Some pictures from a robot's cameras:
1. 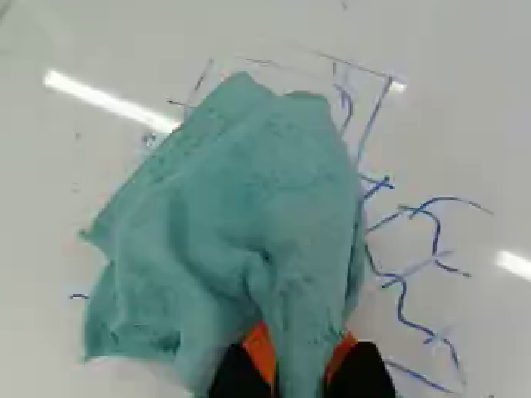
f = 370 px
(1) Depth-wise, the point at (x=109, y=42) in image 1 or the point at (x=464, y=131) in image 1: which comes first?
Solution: point at (x=464, y=131) in image 1
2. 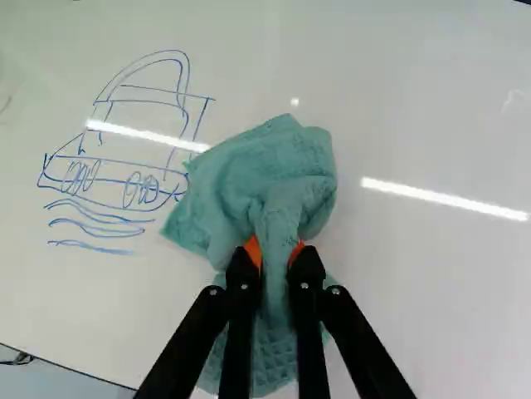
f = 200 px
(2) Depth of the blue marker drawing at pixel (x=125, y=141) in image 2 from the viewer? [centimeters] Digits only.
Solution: 23.3
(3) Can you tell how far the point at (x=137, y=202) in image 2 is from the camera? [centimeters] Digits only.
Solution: 21.7
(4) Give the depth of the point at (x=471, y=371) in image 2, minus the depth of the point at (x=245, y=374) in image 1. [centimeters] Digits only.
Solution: 6.6
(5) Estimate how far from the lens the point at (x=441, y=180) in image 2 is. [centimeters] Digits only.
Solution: 22.0
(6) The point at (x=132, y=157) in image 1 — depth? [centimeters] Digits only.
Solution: 24.9
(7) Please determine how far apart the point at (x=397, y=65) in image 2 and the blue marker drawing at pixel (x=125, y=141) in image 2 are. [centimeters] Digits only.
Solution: 35.3
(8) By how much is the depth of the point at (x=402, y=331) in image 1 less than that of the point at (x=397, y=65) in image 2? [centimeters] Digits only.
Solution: 5.9
